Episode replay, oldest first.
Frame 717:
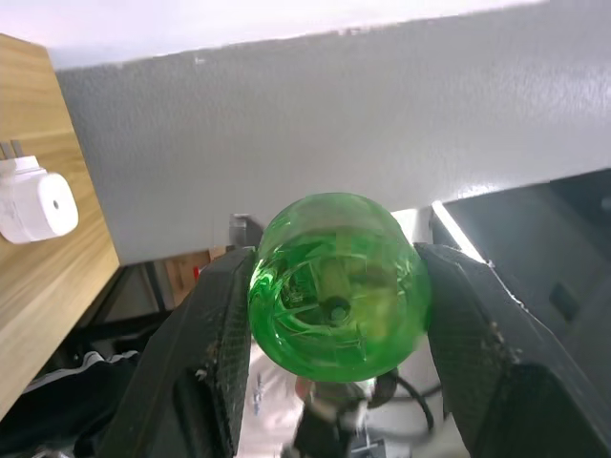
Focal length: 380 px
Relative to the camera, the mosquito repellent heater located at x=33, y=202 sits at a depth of 31.8 cm.
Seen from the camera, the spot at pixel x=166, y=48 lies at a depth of 57.3 cm.
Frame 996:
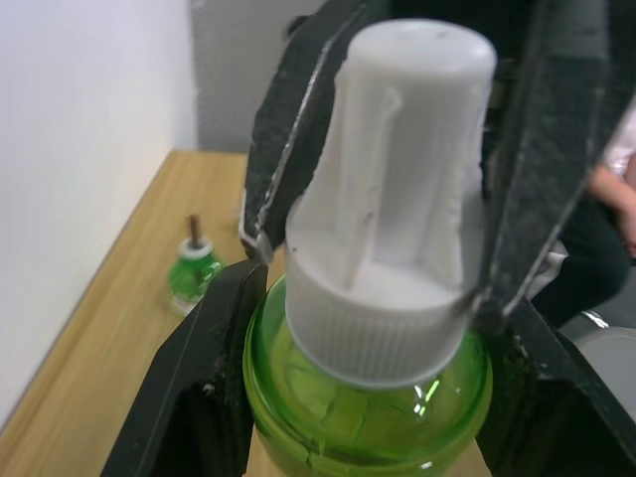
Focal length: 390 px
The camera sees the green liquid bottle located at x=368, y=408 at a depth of 5.8 cm.
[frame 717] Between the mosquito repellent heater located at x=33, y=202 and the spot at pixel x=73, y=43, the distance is 24.7 cm.
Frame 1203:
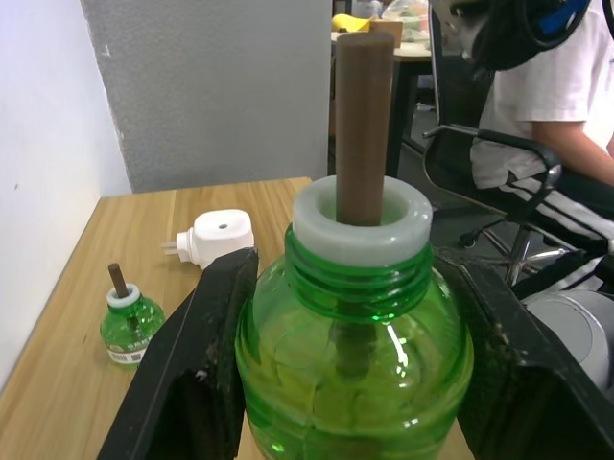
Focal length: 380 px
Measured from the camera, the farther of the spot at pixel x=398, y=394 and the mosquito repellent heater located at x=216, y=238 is the mosquito repellent heater located at x=216, y=238.
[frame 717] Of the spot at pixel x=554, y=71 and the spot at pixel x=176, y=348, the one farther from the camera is the spot at pixel x=554, y=71.
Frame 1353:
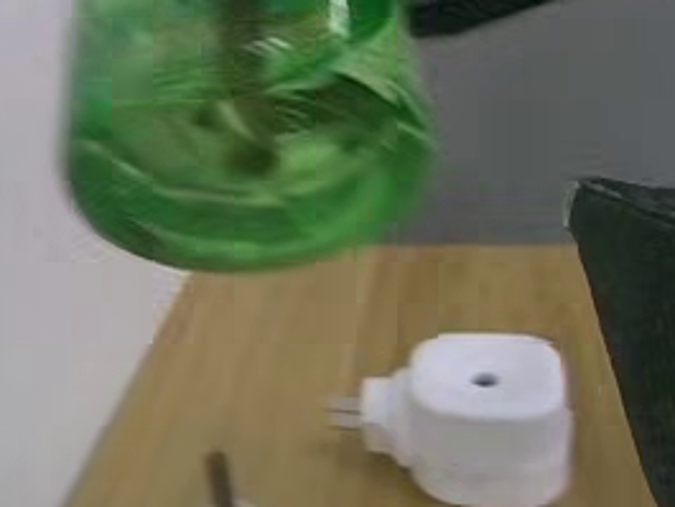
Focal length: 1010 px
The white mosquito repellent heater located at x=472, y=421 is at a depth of 37.9 cm.
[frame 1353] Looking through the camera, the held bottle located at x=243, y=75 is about 11.6 cm away.
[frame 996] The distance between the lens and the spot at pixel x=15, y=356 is 22.2 cm.
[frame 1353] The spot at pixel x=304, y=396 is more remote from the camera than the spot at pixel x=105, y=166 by 33.9 cm.
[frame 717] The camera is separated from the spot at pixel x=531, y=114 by 80.7 cm.
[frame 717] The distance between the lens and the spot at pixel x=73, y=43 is 45.3 cm.
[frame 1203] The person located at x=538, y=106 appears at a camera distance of 82.3 cm.
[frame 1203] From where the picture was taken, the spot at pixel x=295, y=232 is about 6.6 cm away.
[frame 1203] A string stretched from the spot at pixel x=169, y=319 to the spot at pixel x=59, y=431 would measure 22.3 cm.
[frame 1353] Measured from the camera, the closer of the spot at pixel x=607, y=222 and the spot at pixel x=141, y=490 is the spot at pixel x=607, y=222.
